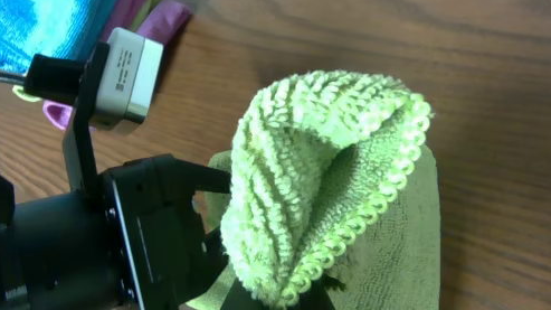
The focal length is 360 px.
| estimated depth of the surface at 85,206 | 0.152 m |
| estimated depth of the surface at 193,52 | 0.347 m |
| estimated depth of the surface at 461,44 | 0.229 m |
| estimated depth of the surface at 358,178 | 0.087 m |
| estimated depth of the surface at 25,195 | 0.399 m |
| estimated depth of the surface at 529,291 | 0.175 m |
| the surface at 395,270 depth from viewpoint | 0.181 m |
